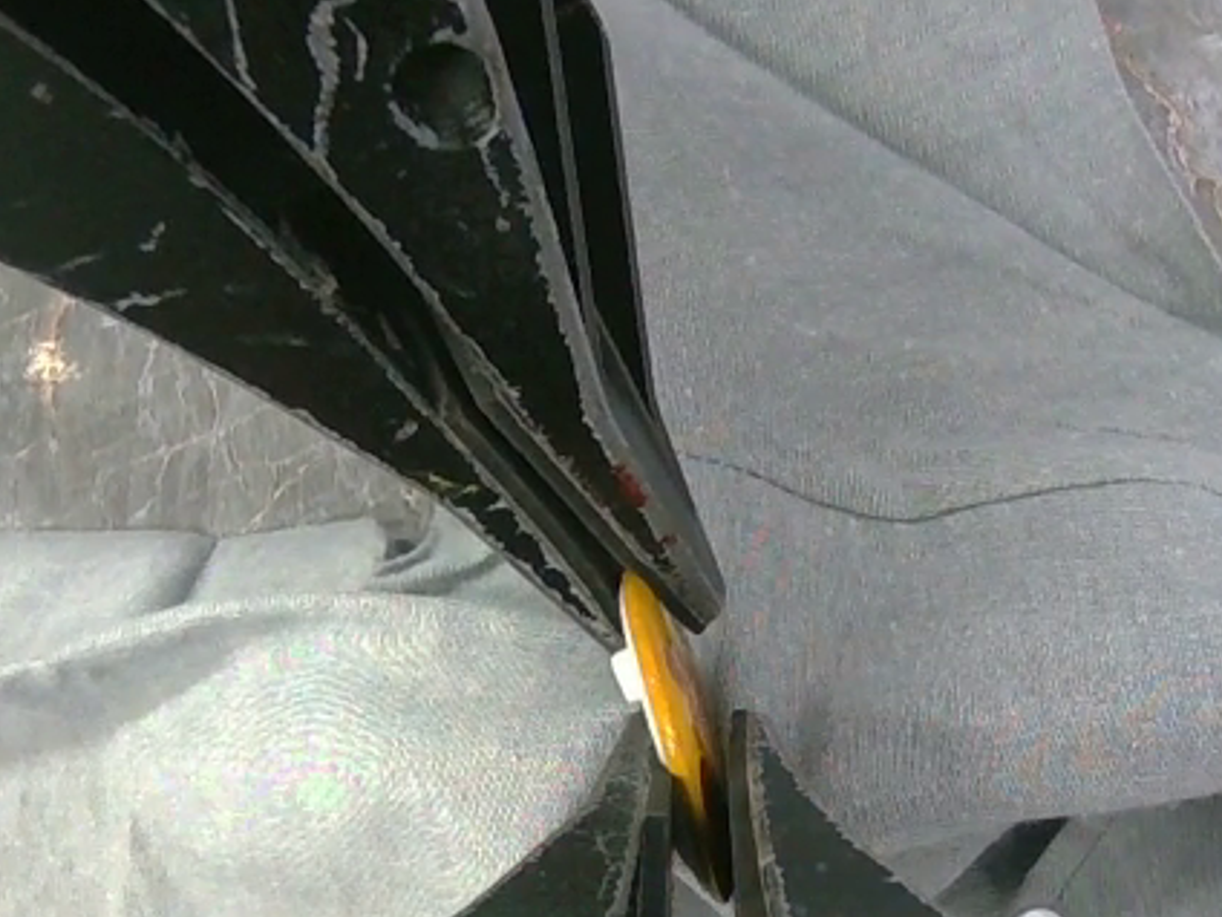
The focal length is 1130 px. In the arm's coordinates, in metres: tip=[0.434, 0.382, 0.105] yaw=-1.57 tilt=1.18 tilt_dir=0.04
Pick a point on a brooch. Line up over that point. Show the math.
Brooch: pixel (667, 690)
Spot straight below the gripper: (709, 748)
Gap right in the picture: about -0.003 m
Gap up in the picture: about 0.003 m
Picture right, in the arm's axes = (cos(yaw), sin(yaw)) = (cos(-1.57), sin(-1.57)) = (0.001, -1.000)
Picture up, in the arm's axes = (-sin(yaw), cos(yaw)) = (1.000, 0.001)
Move = gap right * picture right + gap up * picture up = -0.003 * (0.001, -1.000) + 0.003 * (1.000, 0.001) = (0.003, 0.003) m
New position = tip + move = (0.434, 0.382) + (0.003, 0.003) = (0.437, 0.385) m
Length of the move = sqrt(0.003^2 + 0.003^2) = 0.004 m
Lined up before the move (within 0.02 m)? 0.004 < 0.02, so yes
